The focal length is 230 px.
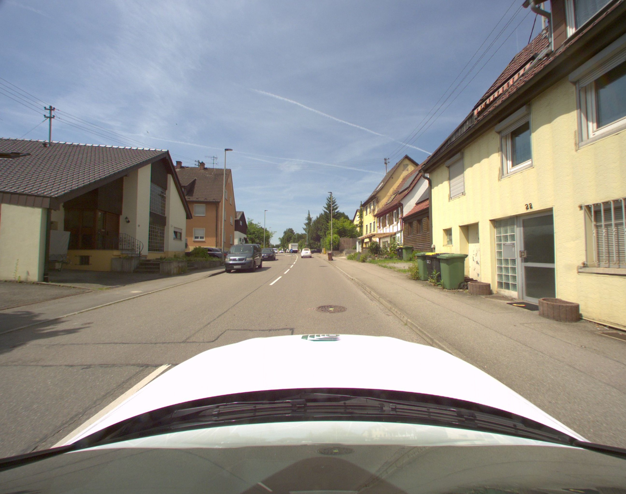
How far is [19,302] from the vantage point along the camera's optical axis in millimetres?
6258

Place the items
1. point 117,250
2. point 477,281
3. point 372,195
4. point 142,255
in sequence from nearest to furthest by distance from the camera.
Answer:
point 477,281, point 117,250, point 142,255, point 372,195

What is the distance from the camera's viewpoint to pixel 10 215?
8.28m

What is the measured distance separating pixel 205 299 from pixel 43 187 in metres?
8.51

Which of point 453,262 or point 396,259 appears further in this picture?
point 396,259

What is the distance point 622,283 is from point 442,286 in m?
3.90

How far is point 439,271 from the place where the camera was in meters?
7.59

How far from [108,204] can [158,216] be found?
3861 millimetres

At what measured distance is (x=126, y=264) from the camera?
39.8 feet

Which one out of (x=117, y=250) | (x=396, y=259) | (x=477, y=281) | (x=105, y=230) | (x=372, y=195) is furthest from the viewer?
(x=372, y=195)

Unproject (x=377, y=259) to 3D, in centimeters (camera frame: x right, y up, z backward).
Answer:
(479, -112, -1860)

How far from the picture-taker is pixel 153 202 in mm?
16318

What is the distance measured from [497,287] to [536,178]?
2829 mm

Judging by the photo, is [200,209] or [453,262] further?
[200,209]

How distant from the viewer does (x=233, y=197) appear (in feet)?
116

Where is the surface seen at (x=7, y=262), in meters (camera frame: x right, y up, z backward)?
(-13.00, -0.69, -9.81)

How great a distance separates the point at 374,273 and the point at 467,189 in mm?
5728

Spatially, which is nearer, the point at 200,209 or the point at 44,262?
the point at 44,262

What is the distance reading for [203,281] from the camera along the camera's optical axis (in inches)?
454

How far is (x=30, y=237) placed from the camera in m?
8.28

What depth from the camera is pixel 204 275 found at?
13.4m

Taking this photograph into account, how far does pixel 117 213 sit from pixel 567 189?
1879 cm

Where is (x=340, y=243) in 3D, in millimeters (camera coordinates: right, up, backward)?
(3727, 325, -37062)
